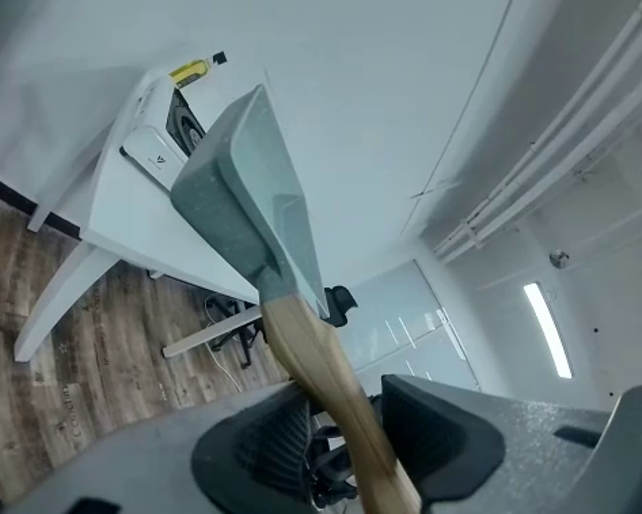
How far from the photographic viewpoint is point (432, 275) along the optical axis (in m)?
2.927

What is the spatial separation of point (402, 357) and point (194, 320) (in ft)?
8.729

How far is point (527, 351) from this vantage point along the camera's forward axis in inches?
78.28

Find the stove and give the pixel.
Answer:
[159,139]

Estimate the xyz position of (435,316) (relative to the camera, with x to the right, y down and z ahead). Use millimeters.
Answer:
(1728, 888, 2734)

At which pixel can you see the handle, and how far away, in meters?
(327, 374), 0.089 meters

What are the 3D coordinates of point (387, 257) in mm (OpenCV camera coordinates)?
(1045, -12, 3122)

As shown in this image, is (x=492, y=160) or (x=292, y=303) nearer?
(x=292, y=303)

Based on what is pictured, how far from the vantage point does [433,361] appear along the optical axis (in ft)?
8.282

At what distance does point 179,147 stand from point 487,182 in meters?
3.184

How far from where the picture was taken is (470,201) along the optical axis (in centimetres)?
250.3

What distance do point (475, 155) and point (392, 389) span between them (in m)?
2.246

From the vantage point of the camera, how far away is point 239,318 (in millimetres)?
950

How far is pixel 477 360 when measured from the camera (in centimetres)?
239.3

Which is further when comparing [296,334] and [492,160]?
[492,160]

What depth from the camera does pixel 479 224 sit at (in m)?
1.966

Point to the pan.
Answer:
[247,191]

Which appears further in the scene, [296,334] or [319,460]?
[319,460]

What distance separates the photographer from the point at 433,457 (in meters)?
0.050

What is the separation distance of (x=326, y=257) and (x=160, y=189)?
201.8cm
